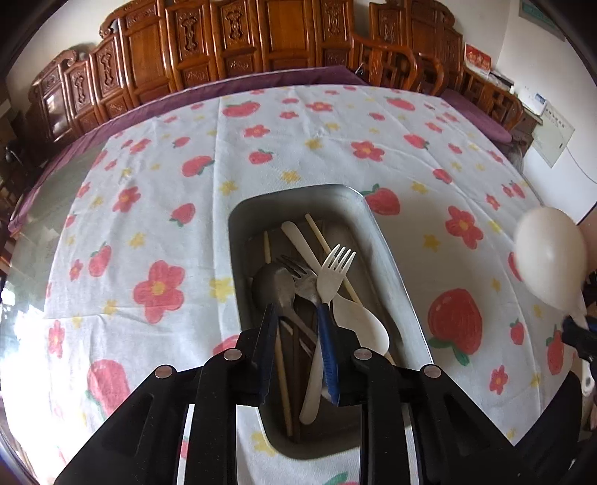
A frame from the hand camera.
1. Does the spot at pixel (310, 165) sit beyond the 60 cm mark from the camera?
No.
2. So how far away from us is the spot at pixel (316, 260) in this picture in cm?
21.2
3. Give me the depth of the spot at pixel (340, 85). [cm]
47.3
